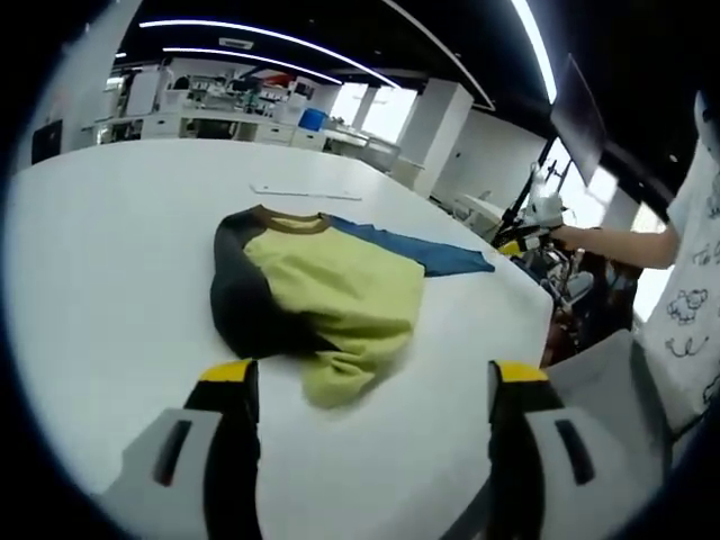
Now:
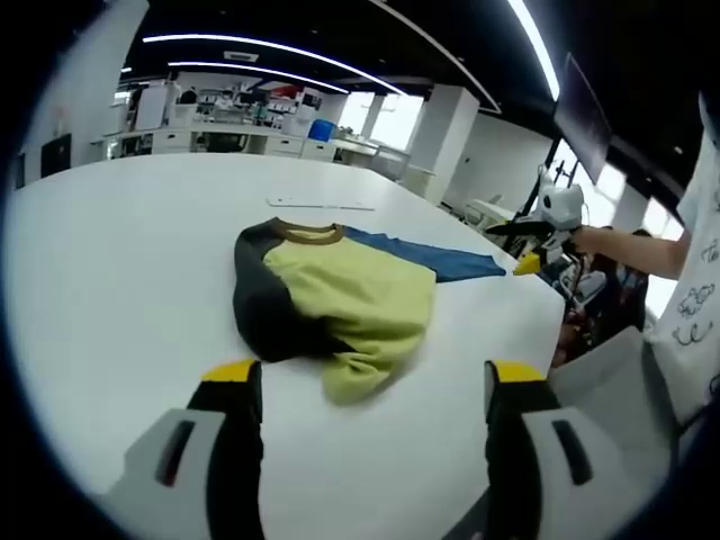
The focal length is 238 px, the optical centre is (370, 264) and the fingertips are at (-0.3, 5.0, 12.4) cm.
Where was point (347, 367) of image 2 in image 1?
[329, 367]
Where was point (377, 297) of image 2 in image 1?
[362, 291]
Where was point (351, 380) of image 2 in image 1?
[334, 382]
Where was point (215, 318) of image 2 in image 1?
[191, 312]
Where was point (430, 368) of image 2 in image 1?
[418, 369]
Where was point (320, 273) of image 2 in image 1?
[302, 265]
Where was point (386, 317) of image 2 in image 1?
[371, 314]
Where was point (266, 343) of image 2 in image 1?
[244, 340]
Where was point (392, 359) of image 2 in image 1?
[377, 359]
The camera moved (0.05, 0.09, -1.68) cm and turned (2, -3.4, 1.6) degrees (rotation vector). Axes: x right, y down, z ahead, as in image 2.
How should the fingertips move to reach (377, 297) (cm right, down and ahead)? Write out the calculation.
Same point in image 1: (362, 291)
Lens distortion: small
Corrected for the turn = (362, 291) rotated by (-2, 3.4, -1.6) degrees = (377, 299)
Disparity in y = 299 - 297 = 2 px, too small to triangulate
Estimated depth ≈ 27.6 cm
Right of the camera = (x - centre x) * depth / focal length = (377 - 370) * 27.6 / 238 = 0.8 cm
Down from the camera = (y - centre y) * depth / focal length = (297 - 264) * 27.6 / 238 = 3.8 cm
From the fingertips = (right, down, depth) - fingertips = (0.8, 3.8, 27.6) - (-0.3, 5.0, 12.4) = (1.1, -1.2, 15.2) cm
Between the fingers? no
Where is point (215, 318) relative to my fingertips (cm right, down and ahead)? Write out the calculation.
Same point in image 1: (191, 312)
Lens distortion: too large to triangulate
Estimated depth ≈ 20.4 cm
Right of the camera ≈ -16.1 cm
Down from the camera ≈ 5.6 cm
From the fingertips = (right, down, depth) - fingertips = (-16.1, 5.6, 20.4) - (-0.3, 5.0, 12.4) = (-15.8, 0.6, 8.0) cm
Between the fingers? no
